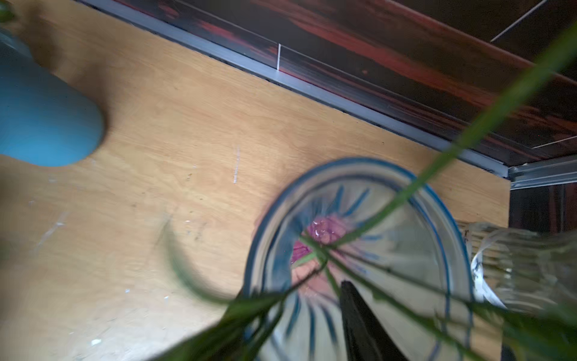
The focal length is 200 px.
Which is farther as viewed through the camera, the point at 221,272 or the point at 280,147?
the point at 280,147

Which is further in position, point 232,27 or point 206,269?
point 232,27

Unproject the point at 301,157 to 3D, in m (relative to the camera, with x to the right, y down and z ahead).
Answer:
(0.015, -0.031, 0.314)

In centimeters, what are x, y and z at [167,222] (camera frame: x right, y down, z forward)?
(-16.6, 5.4, 26.9)

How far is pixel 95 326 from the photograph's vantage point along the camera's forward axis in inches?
9.35

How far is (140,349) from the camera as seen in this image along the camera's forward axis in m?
0.240

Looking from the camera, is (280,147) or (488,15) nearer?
(488,15)

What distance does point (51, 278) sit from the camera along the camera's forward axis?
9.42 inches

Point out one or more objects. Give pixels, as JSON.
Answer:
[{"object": "pink-tinted glass vase", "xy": [437, 200]}]

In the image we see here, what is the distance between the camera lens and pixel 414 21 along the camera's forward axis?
21.2 cm

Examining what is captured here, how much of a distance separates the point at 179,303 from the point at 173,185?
0.465ft

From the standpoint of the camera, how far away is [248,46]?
31.4cm

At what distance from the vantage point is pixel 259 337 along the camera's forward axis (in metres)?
0.181

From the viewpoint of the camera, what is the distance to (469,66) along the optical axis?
234mm

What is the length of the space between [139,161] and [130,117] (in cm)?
6.2

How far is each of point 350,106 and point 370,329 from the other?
1.093ft

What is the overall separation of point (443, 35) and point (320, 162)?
19.5 centimetres

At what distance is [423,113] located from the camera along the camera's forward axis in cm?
32.2
